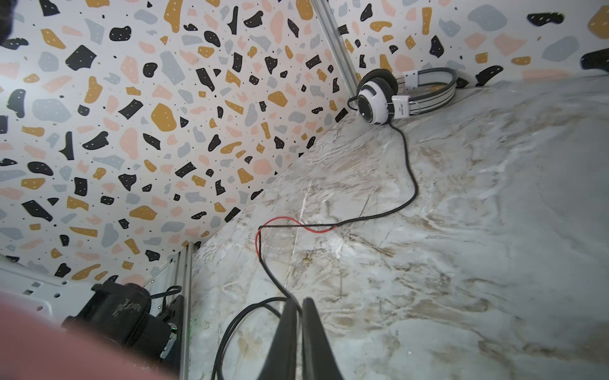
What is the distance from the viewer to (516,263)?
0.206m

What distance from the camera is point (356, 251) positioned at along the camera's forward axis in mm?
315

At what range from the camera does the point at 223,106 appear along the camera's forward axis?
61.9cm

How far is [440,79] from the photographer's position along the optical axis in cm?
49.7

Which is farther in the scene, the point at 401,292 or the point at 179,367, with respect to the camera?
the point at 179,367

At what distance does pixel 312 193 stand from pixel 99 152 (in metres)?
0.541

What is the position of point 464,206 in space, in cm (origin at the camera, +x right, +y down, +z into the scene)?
(21.1, 2.2, 27.3)

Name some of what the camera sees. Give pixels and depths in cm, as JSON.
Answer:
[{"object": "free marble table", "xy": [494, 230], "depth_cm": 23.6}, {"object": "white-and-black headset", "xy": [375, 101], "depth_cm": 47.5}, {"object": "wall", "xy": [428, 32], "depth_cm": 47.1}]

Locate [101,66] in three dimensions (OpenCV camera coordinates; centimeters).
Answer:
(-46.4, -26.8, 50.0)

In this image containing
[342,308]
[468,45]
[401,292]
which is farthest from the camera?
[468,45]

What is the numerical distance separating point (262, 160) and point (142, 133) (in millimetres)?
327

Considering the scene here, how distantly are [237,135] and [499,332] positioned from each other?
65.1 cm

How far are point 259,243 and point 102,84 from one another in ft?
1.696

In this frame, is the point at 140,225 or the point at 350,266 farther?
the point at 140,225

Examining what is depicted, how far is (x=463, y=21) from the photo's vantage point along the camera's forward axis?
16.16 inches

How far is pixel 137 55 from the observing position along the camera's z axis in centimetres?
52.1

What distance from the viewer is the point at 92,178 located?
21.27 inches

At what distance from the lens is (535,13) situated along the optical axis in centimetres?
33.5
